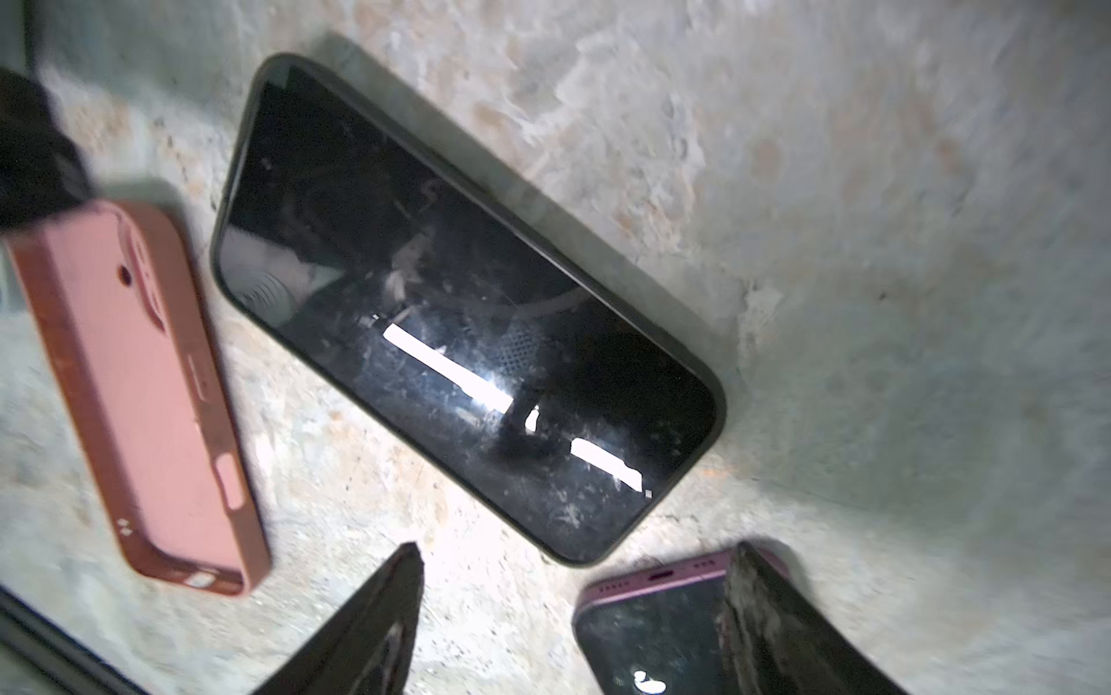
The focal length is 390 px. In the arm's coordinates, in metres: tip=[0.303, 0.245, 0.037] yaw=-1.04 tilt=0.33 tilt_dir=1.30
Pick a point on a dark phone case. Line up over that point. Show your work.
Dark phone case: pixel (279, 61)
Spot straight below the gripper: (585, 504)
Gap right in the picture ≈ -0.080 m
Gap up in the picture ≈ 0.113 m
Picture right, in the arm's axes = (cos(yaw), sin(yaw)) = (cos(-1.04), sin(-1.04)) = (0.506, -0.862)
Picture up, in the arm's axes = (-sin(yaw), cos(yaw)) = (0.862, 0.506)
Move = gap right × picture right + gap up × picture up = -0.080 × (0.506, -0.862) + 0.113 × (0.862, 0.506) = (0.057, 0.126) m
Target = tip + move = (0.303, 0.245) + (0.057, 0.126) = (0.360, 0.371) m
Length of the move = √(0.057² + 0.126²) = 0.138 m
Lined up already (within 0.02 m)? 0.138 ≥ 0.02, so no
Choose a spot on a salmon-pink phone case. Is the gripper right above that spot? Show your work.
Salmon-pink phone case: pixel (183, 539)
Spot straight below the gripper: (585, 504)
Gap right in the picture ≈ -0.185 m
Gap up in the picture ≈ -0.051 m
Picture right, in the arm's axes = (cos(yaw), sin(yaw)) = (cos(-1.04), sin(-1.04)) = (0.506, -0.862)
Picture up, in the arm's axes = (-sin(yaw), cos(yaw)) = (0.862, 0.506)
Move = gap right × picture right + gap up × picture up = -0.185 × (0.506, -0.862) + (-0.051) × (0.862, 0.506) = (-0.138, 0.134) m
Target = tip + move = (0.303, 0.245) + (-0.138, 0.134) = (0.165, 0.379) m
Length of the move = √((-0.138)² + 0.134²) = 0.192 m
Lined up (within 0.02 m)? 0.192 ≥ 0.02, so no
